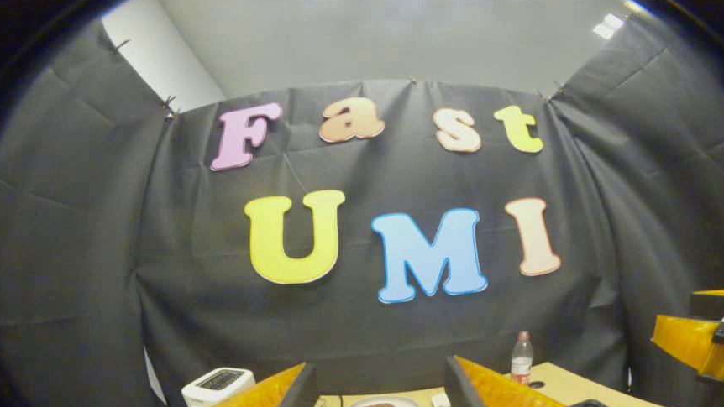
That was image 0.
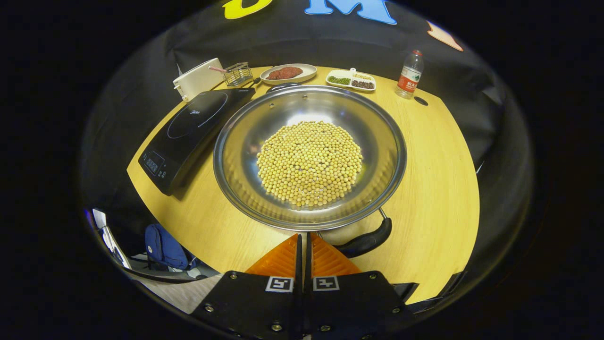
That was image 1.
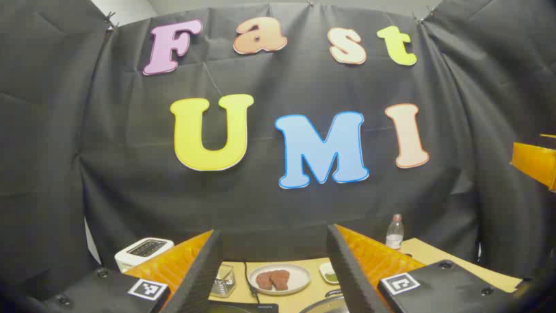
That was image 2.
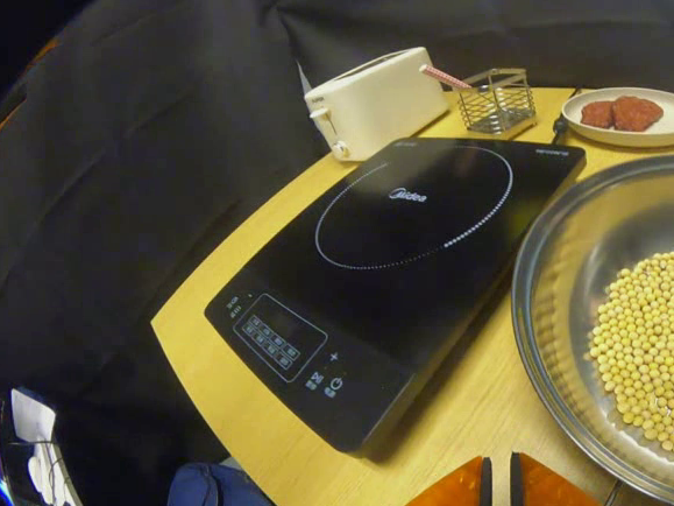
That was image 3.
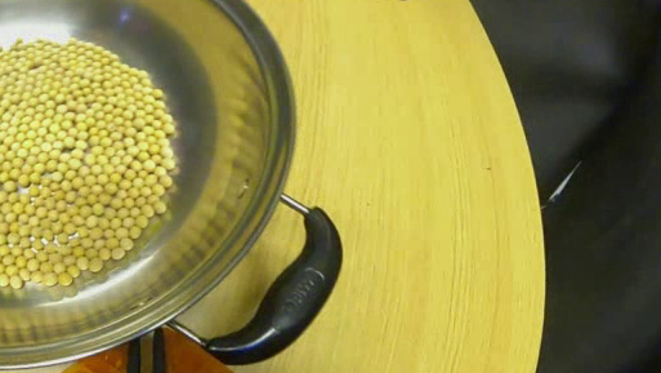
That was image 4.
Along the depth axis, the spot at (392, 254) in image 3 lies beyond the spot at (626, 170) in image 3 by four inches.
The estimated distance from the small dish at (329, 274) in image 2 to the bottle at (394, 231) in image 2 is eleven inches.
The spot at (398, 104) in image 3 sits twenty-two inches from the camera.
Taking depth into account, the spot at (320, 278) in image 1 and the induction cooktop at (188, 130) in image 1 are fifteen inches apart.
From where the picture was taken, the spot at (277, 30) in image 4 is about thirteen inches away.
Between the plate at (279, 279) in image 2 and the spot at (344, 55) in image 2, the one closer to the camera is the plate at (279, 279) in image 2.
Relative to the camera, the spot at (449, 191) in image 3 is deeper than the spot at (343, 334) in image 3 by three inches.
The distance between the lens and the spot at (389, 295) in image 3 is ten inches.
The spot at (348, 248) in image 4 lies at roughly ten inches from the camera.
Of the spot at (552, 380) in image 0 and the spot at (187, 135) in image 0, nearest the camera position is the spot at (552, 380) in image 0.
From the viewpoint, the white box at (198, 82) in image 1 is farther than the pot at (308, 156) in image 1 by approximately six inches.
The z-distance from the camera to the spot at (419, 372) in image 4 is nine inches.
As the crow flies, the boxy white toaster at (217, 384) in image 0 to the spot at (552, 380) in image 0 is thirty-nine inches.
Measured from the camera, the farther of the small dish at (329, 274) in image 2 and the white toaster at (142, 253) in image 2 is the small dish.
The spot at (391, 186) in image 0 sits thirty-seven inches from the camera.
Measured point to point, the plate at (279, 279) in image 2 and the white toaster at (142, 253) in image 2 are eighteen inches apart.
